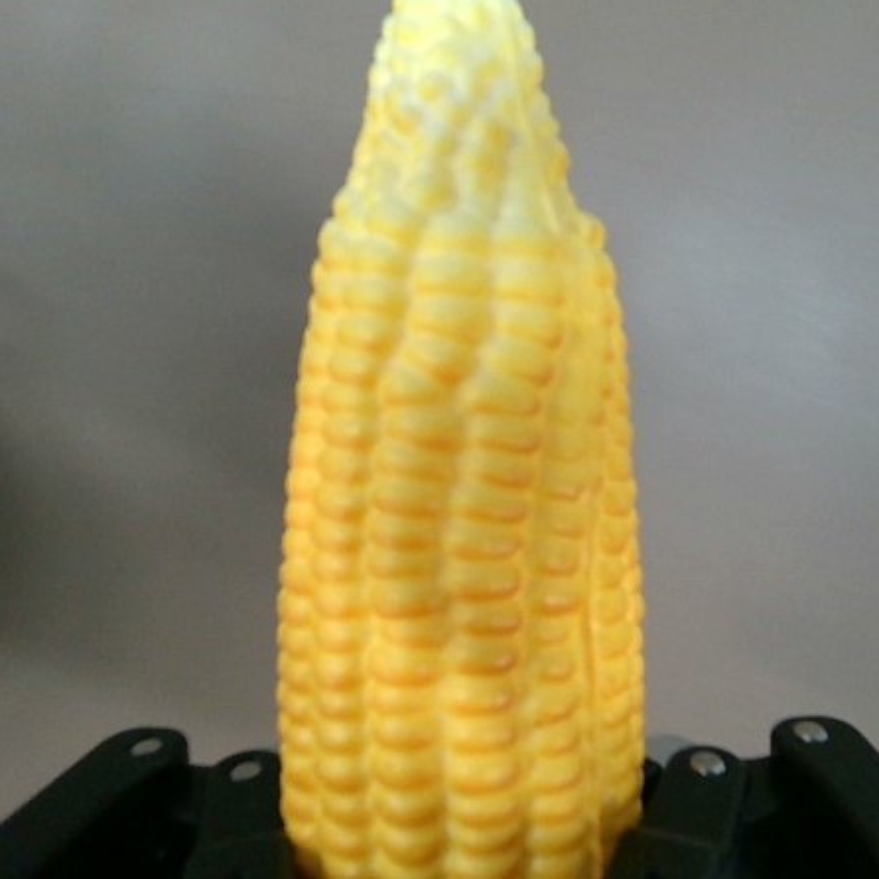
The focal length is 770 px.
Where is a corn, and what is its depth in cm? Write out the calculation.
Location: (462, 608)
Edge pixels: (298, 407), (627, 407)
Size in the image = 627 - 298 = 329 px
Real size ~ 4.6 cm
Distance = focal length * real size / size in the image = 770 * 4.6 / 329 = 10.8 cm
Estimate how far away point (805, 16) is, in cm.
32.7
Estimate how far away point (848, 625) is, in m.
0.379
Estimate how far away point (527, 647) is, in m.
0.101
